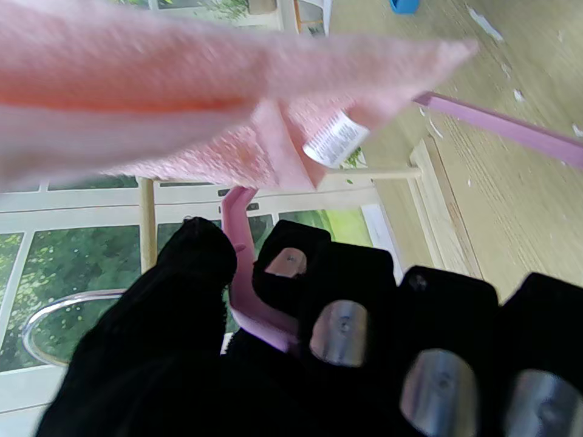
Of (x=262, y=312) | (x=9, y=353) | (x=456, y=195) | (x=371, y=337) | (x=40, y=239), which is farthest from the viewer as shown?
(x=40, y=239)

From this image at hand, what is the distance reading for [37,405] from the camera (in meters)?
0.46

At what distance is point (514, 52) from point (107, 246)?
0.65 meters

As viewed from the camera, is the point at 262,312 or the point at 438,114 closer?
the point at 262,312

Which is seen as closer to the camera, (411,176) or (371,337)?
(371,337)

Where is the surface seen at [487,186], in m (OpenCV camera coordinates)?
(0.203, -0.033, 0.332)

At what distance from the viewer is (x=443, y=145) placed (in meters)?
0.40

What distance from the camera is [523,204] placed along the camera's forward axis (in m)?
0.29

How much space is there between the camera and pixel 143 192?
0.40 metres

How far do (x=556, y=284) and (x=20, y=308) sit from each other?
2.207 ft

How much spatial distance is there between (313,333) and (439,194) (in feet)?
1.28

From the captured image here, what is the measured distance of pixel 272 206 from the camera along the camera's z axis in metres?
0.71

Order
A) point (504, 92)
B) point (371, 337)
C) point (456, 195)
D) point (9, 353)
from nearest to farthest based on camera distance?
1. point (371, 337)
2. point (504, 92)
3. point (456, 195)
4. point (9, 353)

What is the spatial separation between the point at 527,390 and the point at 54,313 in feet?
2.10

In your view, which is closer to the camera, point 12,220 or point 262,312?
point 262,312

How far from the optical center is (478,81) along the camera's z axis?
0.33 metres

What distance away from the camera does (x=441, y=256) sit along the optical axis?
413 millimetres

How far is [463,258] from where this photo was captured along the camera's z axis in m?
0.38

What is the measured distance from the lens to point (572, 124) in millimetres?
236

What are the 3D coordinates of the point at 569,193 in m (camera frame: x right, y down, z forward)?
(0.216, -0.019, 0.246)

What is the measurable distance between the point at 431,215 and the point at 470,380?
40.6 centimetres

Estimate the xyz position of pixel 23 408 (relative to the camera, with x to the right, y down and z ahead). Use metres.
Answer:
(-0.359, 0.255, 0.456)

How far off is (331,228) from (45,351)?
51.8 cm
